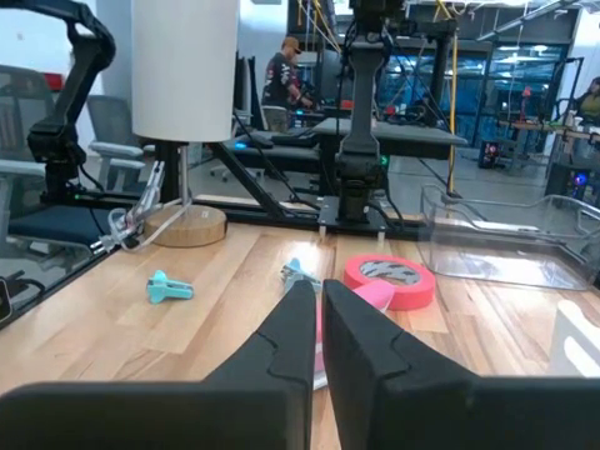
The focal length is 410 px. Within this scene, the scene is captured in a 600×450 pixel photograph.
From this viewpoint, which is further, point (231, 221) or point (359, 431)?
point (231, 221)

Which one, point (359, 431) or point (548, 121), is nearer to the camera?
point (359, 431)

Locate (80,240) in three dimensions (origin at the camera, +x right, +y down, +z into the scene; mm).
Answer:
(-812, 58, 1459)

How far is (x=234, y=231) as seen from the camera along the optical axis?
0.736 meters

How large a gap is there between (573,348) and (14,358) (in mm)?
492

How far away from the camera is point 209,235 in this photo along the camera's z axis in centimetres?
66.7

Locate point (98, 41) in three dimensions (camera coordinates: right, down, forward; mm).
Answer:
(-394, -358, 771)

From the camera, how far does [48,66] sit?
489.7 cm

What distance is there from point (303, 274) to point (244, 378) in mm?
484

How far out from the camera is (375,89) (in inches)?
29.55

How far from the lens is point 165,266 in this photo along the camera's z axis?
57.5 centimetres

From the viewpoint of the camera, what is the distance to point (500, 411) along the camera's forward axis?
0.119 feet

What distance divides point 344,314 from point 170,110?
565 millimetres

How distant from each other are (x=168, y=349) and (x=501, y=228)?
0.477m

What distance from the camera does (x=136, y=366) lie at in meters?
0.366

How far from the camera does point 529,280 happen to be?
0.599m

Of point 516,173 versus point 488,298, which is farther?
point 516,173
